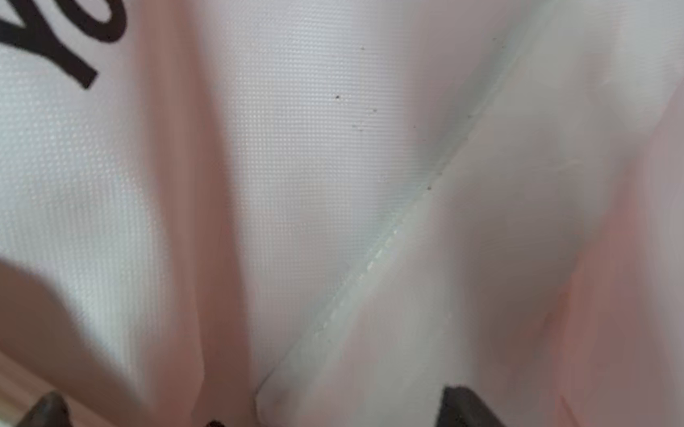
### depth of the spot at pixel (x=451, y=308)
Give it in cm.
Depth: 17.8 centimetres.

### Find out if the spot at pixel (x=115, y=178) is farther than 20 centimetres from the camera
No

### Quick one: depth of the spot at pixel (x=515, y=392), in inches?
Looks like 7.8 inches.

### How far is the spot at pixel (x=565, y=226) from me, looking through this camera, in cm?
19.1 centimetres.

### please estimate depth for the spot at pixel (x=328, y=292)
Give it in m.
Approximately 0.172 metres.

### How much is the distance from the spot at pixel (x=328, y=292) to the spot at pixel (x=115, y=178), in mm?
Around 85 millimetres.

